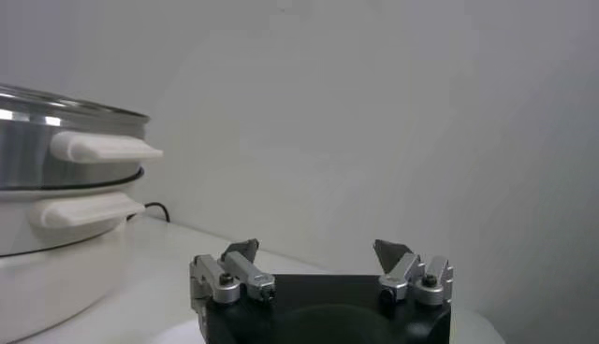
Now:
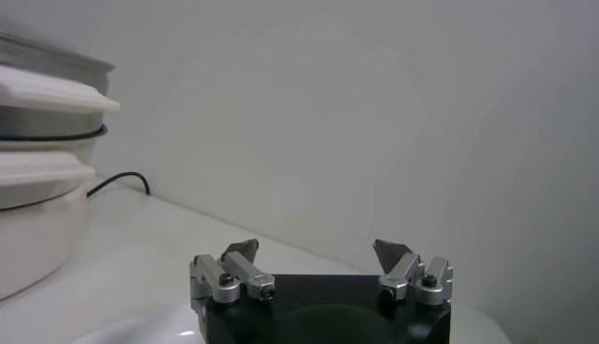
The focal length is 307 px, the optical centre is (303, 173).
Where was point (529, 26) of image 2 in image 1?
[497, 60]
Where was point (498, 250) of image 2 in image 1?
[489, 256]
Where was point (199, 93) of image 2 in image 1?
[213, 128]
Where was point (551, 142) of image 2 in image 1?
[526, 158]
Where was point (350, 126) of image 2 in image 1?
[349, 152]
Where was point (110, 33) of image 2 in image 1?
[131, 79]
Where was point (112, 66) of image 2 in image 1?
[149, 119]
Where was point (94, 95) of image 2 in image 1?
[143, 147]
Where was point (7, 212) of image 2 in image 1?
[78, 245]
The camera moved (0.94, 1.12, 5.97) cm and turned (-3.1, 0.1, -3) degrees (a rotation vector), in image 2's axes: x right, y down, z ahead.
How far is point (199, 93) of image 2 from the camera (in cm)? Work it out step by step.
Same point in image 1: (213, 128)
Lens distortion: small
Corrected for the turn = (213, 128) rotated by (3.1, -0.1, 3) degrees = (214, 106)
Disparity in x = 214 - 199 = 15 px
Pixels from centre = 214 - 303 = -89 px
Depth = (focal length × move right - pixels from centre × move ahead) / disparity = (307 × 0.94 - (-89) × 5.97) / 15 = (288.58 - (-531.33)) / 15 = 819.91 / 15 = 54.7 cm
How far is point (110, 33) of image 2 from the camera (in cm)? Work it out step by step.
Same point in image 1: (131, 79)
Lens distortion: small
Corrected for the turn = (131, 79) rotated by (3.1, -0.1, 3) degrees = (133, 51)
Disparity in x = 133 - 110 = 23 px
Pixels from centre = 133 - 303 = -170 px
Depth = (focal length × move right - pixels from centre × move ahead) / disparity = (307 × 0.94 - (-170) × 5.97) / 23 = (288.58 - (-1014.9)) / 23 = 1303.48 / 23 = 56.7 cm
